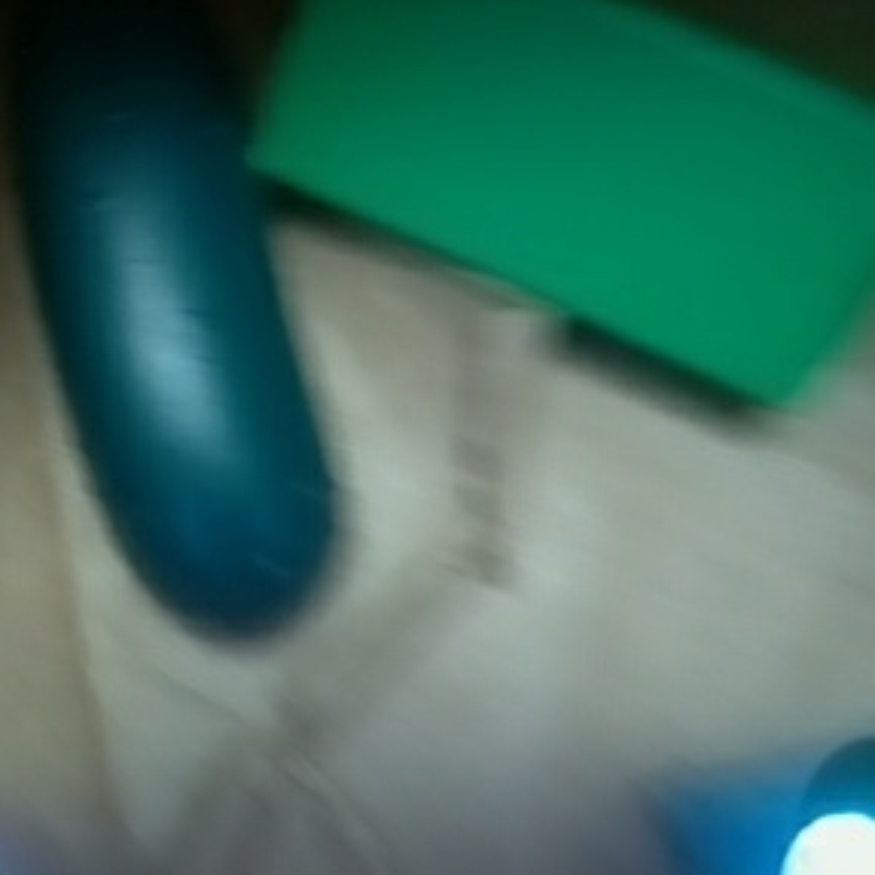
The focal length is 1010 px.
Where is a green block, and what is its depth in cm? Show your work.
Location: (702, 202)
Edges: (534, 295), (660, 14)
Apparent span = √((660 − 534)² + (295 − 14)²) = 308 px
Physical span ≈ 2.8 cm
Distance = focal length × physical span / apparent span = 1010 × 2.8 / 308 = 9.2 cm
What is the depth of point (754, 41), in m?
0.090
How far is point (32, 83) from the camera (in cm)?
10.0
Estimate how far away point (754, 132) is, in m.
0.089
